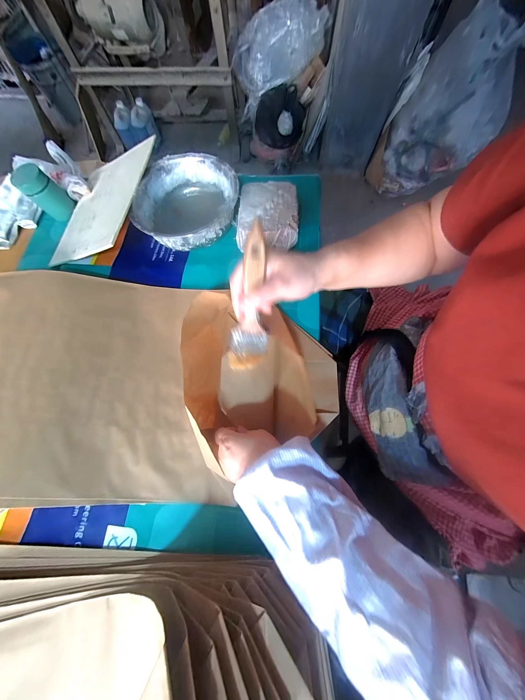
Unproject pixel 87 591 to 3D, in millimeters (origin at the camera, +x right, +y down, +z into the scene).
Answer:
(-235, 324, 301)

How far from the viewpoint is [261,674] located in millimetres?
196

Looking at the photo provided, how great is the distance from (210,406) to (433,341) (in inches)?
12.22

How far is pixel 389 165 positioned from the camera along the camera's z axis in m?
1.16

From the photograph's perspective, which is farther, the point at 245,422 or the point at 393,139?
the point at 393,139

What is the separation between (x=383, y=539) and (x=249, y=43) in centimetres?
217.8

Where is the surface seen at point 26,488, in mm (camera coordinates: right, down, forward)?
(-307, 180, 292)

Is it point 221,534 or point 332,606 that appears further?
point 221,534

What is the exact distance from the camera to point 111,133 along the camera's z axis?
5.456ft

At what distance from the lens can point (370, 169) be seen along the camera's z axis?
1268 mm

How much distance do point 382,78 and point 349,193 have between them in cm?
47.0

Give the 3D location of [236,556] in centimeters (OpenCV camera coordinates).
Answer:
(-3.5, 28.4, 30.9)

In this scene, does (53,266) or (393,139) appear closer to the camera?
(53,266)

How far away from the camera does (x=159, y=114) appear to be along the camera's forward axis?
1609 millimetres

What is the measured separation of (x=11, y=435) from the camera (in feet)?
1.02

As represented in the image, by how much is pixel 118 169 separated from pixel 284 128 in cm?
128.5

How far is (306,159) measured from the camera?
1412 mm

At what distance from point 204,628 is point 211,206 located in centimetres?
67.8

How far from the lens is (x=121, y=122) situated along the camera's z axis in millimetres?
1525

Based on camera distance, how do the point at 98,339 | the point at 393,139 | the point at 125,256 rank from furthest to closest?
1. the point at 393,139
2. the point at 125,256
3. the point at 98,339

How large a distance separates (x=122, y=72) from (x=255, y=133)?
0.82 m

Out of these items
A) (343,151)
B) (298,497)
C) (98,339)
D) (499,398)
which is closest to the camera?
(499,398)

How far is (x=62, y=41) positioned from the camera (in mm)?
1265
